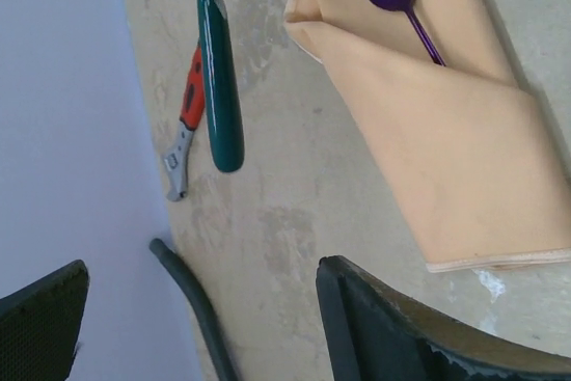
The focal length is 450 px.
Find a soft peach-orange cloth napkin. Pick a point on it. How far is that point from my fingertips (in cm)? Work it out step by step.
Where the fingertips would meet: pixel (209, 270), depth ≈ 14.8 cm
Soft peach-orange cloth napkin: pixel (451, 124), depth ≈ 27.8 cm
Ahead = object depth - fingertip depth = 27.8 - 14.8 = 13.0 cm
Right of the fingertips ≈ 14.4 cm
Down from the fingertips ≈ -6.9 cm
Straight-line distance = sqrt(ahead^2 + right^2 + down^2) = sqrt(13.0^2 + 14.4^2 + (-6.9)^2) = 20.6 cm
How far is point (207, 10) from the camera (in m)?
0.175
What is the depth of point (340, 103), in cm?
37.4
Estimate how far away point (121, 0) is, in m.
0.691
